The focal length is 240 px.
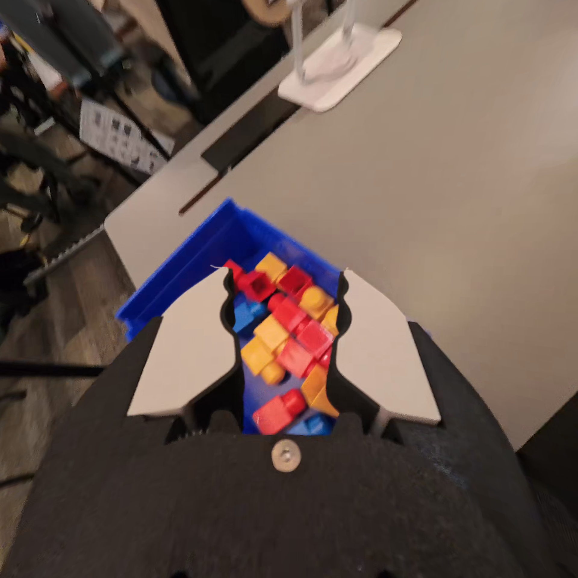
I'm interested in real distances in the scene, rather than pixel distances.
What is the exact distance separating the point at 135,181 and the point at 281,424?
2168 mm

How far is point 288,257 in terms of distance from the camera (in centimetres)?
31.3

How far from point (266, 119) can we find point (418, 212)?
387 millimetres

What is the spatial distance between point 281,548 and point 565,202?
1.449 ft

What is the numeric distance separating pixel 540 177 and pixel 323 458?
44.4 cm

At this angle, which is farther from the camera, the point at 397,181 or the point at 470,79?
the point at 470,79

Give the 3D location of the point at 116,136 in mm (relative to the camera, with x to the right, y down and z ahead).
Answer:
(-971, -854, 1361)

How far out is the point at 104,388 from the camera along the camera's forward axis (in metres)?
0.065

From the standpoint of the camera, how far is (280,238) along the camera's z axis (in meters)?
0.280

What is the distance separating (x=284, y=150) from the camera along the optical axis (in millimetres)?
470

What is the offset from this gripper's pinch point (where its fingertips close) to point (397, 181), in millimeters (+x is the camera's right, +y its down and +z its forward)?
(167, -154, 227)

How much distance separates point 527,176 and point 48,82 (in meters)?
1.780

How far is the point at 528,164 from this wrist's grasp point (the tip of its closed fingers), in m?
0.394

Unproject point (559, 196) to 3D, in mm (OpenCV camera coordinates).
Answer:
(329, -112, 295)

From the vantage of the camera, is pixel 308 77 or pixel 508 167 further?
pixel 308 77

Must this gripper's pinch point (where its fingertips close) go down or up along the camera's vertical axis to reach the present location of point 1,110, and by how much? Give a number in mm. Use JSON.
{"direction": "up", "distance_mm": 787}

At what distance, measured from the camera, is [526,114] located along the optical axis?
0.345m

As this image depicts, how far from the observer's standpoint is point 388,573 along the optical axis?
0.037 meters

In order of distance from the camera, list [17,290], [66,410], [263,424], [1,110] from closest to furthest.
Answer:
[263,424]
[1,110]
[66,410]
[17,290]

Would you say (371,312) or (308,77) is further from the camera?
(308,77)

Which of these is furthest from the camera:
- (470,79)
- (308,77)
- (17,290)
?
(17,290)

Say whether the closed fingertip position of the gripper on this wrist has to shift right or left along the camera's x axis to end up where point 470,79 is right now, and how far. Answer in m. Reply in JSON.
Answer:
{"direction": "right", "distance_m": 0.297}

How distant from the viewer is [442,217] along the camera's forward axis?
329mm

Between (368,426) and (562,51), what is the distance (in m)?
0.628

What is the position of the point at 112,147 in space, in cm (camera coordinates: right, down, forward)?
(-102.7, -81.9, 140.8)

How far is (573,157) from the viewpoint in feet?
1.004

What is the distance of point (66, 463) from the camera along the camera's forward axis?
0.166 feet
